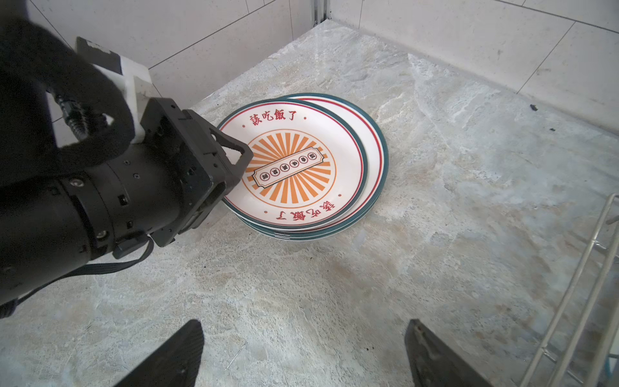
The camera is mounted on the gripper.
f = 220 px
please estimate depth for the spot at pixel <434, 192>
No need to be exact. Reply in plain English.
Answer: In this image, the depth of the spot at pixel <434, 192> is roughly 252 mm.
Is the spot at pixel <306, 243> located more distant from the camera compared to the spot at pixel <300, 342>? Return a boolean.
Answer: true
Find the distance between the top sunburst plate at <294, 168> and the camera. No need to be exact. Reply in plain English.
Answer: The top sunburst plate at <294, 168> has a depth from the camera of 267 mm.
In this picture, how far from the camera is the spot at pixel <444, 94>? No need to be exact. Reply in plain English.
Answer: Seen from the camera, the spot at pixel <444, 94> lies at a depth of 322 mm.
closer to camera: the spot at pixel <198, 107> or the spot at pixel <206, 250>? Reply in plain English.
Answer: Weighing the spot at pixel <198, 107> against the spot at pixel <206, 250> for camera distance, the nearer is the spot at pixel <206, 250>.
how far is it the top sunburst plate at <294, 168> to the spot at pixel <306, 243>
No need to be exact. Reply in plain English.
Answer: Straight-line distance, the top sunburst plate at <294, 168> to the spot at pixel <306, 243>: 87 mm.
is the spot at pixel <240, 263> further away than 310 mm from cam
Return a boolean.
Answer: false
Judging from the image, how far is the spot at pixel <206, 250> from the spot at pixel <300, 342>? No need to be exact. Reply in plain English.
Answer: A string stretched from the spot at pixel <206, 250> to the spot at pixel <300, 342> would measure 135 mm.
